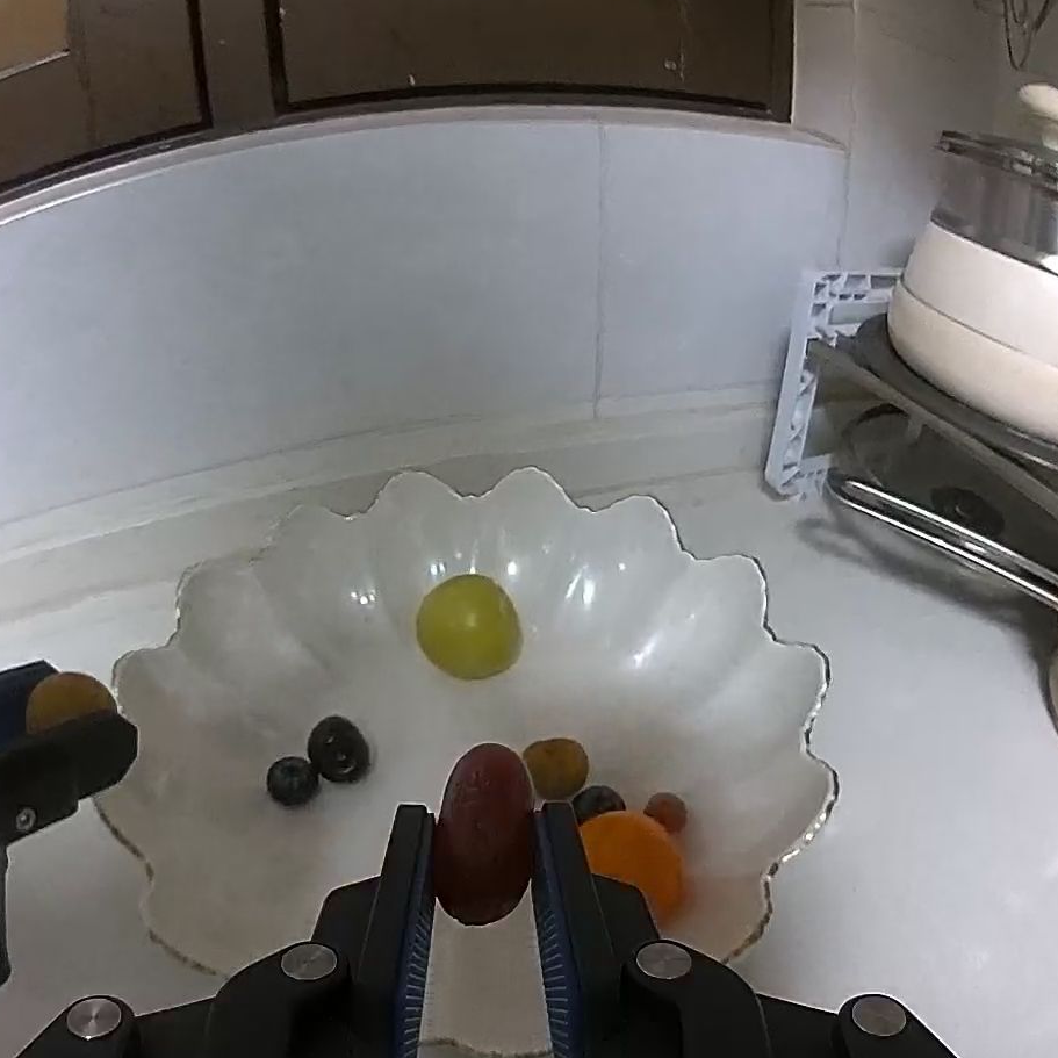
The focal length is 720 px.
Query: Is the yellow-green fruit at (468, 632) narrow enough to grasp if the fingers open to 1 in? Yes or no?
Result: No
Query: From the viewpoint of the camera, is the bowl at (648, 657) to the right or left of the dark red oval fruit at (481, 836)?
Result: Right
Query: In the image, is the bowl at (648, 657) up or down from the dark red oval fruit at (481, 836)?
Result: Up
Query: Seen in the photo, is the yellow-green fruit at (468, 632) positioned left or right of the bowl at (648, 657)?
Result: Left
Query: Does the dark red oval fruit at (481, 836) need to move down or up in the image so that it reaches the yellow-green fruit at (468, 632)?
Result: Up
